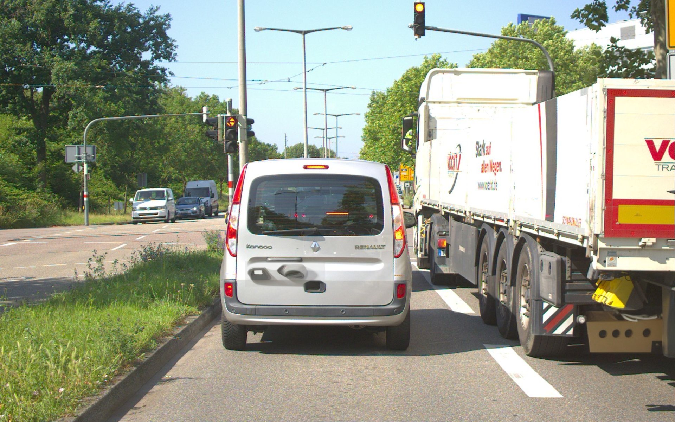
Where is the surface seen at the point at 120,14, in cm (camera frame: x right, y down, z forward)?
(-1394, -1233, 7800)

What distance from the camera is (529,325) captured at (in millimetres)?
11139

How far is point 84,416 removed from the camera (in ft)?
23.4

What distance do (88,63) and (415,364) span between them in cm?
6655

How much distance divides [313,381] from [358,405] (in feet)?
3.78

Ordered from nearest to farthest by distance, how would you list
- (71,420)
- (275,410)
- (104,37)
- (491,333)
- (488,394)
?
1. (71,420)
2. (275,410)
3. (488,394)
4. (491,333)
5. (104,37)

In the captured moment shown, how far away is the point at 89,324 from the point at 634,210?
14.8 ft

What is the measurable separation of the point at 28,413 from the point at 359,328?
431 centimetres

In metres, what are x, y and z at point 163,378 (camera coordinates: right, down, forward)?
(-1.38, 1.37, 9.72)

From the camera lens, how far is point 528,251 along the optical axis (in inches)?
446

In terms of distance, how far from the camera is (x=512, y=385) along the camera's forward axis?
9335 mm

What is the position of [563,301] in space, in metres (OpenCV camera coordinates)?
(1.80, 0.74, 9.51)

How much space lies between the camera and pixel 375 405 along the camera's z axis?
8453 millimetres

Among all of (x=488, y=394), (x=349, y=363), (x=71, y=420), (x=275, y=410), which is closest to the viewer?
(x=71, y=420)

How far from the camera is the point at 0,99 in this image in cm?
7876

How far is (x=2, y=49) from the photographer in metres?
73.7

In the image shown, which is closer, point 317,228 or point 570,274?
point 570,274

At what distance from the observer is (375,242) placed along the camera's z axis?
1073cm

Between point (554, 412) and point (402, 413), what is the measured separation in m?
1.01

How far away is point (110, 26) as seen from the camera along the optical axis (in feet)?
247

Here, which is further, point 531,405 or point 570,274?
point 570,274

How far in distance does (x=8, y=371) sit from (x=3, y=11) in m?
73.4

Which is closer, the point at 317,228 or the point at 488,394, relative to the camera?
the point at 488,394
